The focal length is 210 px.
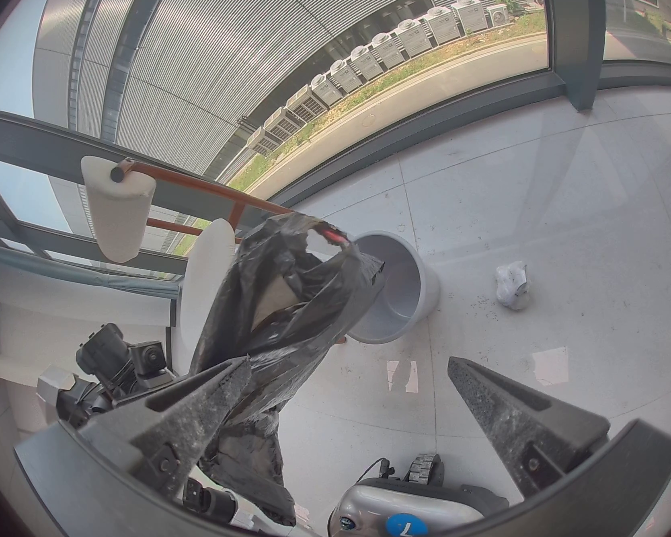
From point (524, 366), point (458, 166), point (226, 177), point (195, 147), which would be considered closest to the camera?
point (524, 366)

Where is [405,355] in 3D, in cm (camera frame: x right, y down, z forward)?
(20.4, 26.0, 57.5)

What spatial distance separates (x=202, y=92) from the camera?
1.534ft

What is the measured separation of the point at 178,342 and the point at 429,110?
3.460m

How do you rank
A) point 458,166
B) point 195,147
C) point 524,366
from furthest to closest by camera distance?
point 195,147 > point 458,166 > point 524,366

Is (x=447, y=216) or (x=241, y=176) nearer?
(x=447, y=216)

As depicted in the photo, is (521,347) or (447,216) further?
(447,216)

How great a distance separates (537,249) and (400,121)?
1.988 ft

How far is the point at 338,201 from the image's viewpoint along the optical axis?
83.1cm

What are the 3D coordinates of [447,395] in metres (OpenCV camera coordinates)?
(0.303, 0.354, 0.479)

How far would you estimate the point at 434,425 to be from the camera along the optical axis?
1.580ft

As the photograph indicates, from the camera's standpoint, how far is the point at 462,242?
51.3 cm

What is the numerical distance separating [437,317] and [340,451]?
2.133 feet

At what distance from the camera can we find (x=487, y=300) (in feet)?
1.490

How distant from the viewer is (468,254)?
501 millimetres

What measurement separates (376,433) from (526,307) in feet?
1.973

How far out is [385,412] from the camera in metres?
0.582

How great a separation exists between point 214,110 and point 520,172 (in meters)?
0.971

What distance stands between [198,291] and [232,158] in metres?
0.595

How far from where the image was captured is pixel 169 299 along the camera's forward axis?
8.003 feet

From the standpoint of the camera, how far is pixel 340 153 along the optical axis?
788 mm

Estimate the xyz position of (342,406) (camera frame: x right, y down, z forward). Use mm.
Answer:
(19, 504, 686)
